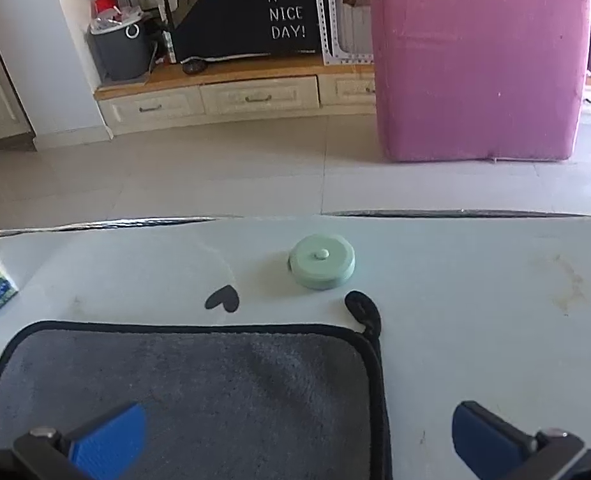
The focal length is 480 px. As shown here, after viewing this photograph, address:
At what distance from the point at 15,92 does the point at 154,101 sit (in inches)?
29.23

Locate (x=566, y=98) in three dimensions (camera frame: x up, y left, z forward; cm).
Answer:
(52.6, -95.4, 144.4)

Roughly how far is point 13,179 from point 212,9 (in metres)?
1.234

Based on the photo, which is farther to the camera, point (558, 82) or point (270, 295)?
point (558, 82)

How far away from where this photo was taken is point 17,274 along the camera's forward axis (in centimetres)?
42.0

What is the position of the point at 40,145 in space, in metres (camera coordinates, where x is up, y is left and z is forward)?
(0.506, 1.291, 2.144)

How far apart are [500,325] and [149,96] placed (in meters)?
1.913

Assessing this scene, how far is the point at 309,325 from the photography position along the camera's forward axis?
327 mm

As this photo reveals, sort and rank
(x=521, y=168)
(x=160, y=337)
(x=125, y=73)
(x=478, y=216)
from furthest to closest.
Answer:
1. (x=125, y=73)
2. (x=521, y=168)
3. (x=478, y=216)
4. (x=160, y=337)

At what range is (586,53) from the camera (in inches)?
52.98

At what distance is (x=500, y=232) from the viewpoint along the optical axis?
1.257 ft

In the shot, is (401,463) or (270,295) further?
(270,295)

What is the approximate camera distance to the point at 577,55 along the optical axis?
1340mm

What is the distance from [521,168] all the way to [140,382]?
1643 mm

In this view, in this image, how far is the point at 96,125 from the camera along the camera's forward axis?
2043 millimetres

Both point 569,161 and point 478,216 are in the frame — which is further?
point 569,161

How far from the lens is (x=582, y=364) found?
0.285 m

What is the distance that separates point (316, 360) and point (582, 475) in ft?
0.801

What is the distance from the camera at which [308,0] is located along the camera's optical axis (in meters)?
1.647

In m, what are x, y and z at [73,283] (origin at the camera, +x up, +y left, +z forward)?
(-0.036, 0.204, 0.400)

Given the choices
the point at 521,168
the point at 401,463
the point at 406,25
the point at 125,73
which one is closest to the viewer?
the point at 401,463

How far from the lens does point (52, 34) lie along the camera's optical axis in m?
1.717

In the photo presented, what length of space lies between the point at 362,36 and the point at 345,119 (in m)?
0.375
